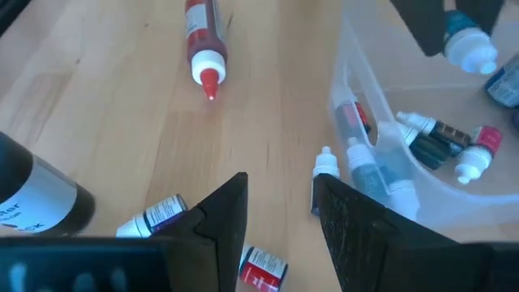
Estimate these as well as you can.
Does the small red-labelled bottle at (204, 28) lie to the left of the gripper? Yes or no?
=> Yes
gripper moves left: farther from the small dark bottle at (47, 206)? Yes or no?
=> No
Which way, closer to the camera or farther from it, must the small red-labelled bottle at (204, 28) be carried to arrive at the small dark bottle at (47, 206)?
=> Closer
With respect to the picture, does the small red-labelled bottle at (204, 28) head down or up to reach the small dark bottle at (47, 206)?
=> Down
